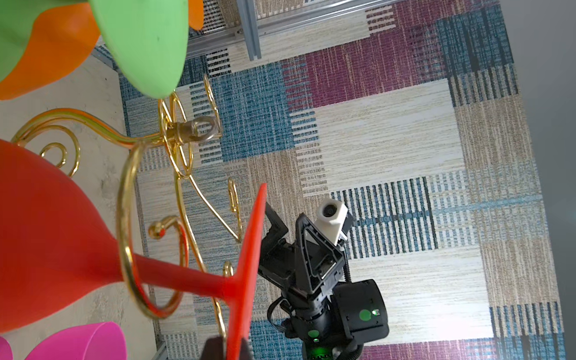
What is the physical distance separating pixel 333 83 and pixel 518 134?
413 millimetres

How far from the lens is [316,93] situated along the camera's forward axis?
780 millimetres

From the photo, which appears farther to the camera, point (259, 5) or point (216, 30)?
point (216, 30)

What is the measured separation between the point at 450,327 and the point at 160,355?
71.6 centimetres

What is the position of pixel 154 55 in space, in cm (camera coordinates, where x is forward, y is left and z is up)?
(10.4, 5.0, 4.4)

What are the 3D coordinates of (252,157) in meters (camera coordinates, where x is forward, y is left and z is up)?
(0.777, 0.102, 0.056)

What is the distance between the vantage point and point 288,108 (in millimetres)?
780

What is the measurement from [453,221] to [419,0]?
494mm

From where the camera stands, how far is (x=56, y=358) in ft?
0.834

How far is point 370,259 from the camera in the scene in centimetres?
77.5

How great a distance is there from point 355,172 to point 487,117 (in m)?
0.304

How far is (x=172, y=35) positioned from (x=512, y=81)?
33.97 inches

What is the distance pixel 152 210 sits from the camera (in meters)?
0.772

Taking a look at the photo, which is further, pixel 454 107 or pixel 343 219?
pixel 454 107

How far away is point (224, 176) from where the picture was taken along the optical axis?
0.776 meters

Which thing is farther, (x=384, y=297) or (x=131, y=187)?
(x=384, y=297)

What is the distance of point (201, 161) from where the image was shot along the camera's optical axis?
30.54 inches

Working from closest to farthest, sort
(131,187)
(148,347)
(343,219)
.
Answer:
(131,187) → (343,219) → (148,347)

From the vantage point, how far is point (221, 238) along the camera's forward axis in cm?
77.1

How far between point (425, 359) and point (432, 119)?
531mm

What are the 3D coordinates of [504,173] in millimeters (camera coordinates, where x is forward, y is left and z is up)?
(778, -464, 13)

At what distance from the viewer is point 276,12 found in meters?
0.744

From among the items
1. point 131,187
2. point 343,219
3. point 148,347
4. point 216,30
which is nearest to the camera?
point 131,187
